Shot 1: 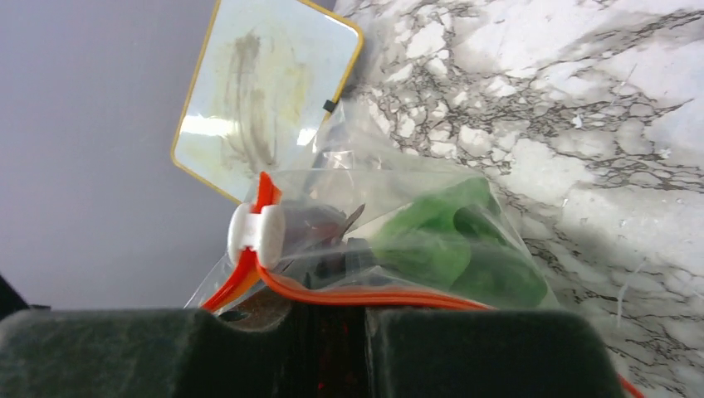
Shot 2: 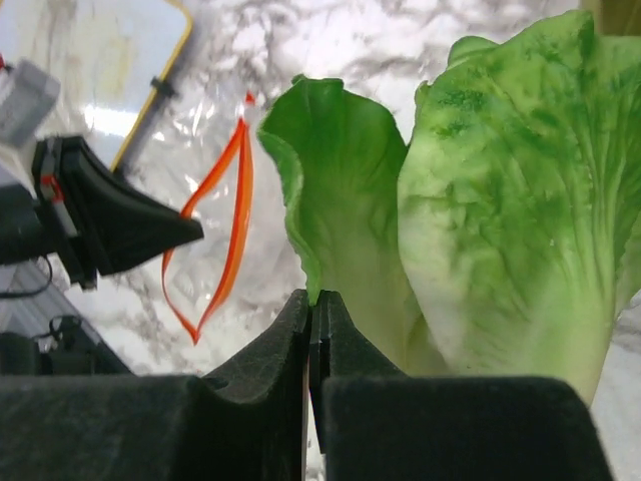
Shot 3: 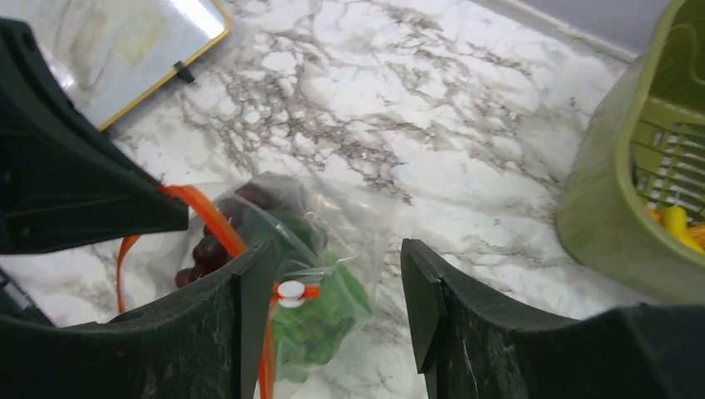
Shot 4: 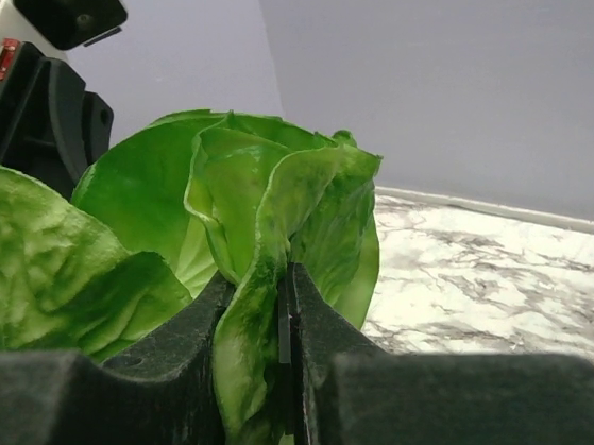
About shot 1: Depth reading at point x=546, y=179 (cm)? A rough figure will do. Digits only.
26

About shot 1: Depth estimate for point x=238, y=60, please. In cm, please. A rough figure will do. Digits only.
49

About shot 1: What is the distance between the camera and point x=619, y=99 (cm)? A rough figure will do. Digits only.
23

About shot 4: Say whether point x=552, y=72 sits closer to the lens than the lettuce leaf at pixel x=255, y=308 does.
No

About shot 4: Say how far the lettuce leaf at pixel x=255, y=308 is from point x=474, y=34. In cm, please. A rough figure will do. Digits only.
62

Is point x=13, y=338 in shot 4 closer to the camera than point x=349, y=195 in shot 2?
Yes

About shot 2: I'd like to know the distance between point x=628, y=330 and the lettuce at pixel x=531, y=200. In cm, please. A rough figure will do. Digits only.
22

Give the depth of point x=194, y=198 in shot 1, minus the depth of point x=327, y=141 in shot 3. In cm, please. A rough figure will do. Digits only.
15

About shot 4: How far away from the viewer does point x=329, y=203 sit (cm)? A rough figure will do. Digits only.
14

